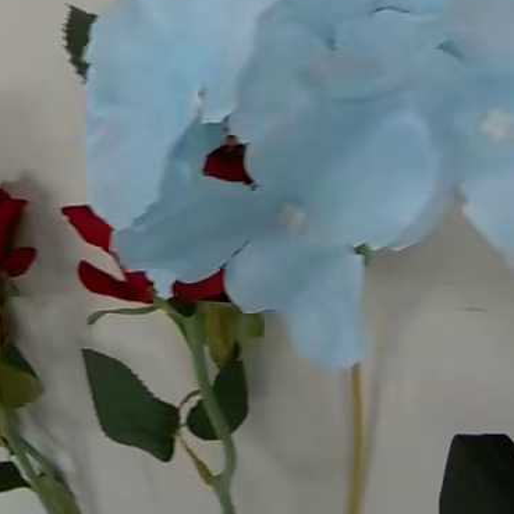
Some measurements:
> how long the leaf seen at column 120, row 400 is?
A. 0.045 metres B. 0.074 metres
A
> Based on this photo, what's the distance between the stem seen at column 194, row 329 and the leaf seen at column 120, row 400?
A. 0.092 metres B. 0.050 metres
B
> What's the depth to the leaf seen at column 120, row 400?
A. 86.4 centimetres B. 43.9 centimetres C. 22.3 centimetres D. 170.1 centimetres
C
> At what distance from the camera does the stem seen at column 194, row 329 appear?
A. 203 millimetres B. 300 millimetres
A
